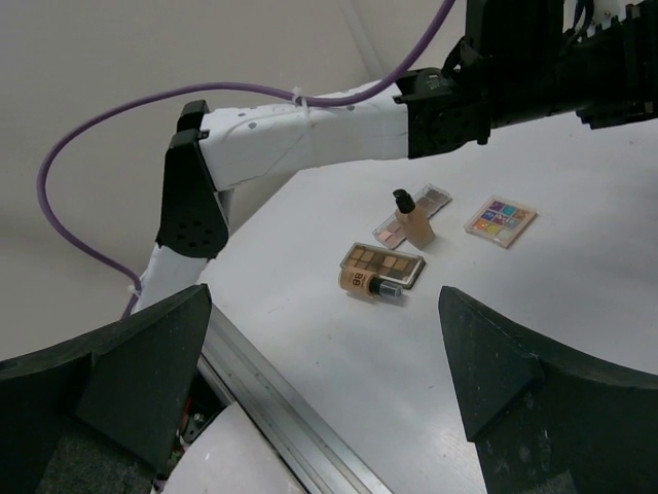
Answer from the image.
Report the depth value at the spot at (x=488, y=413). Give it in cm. 10.0 cm
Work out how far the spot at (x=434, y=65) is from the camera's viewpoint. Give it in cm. 91.0 cm
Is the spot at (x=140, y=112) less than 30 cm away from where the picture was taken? No
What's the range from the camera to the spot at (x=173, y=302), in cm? 12.2 cm
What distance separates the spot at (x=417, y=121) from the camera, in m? 0.330 m
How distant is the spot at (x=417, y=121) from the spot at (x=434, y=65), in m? 0.673 m
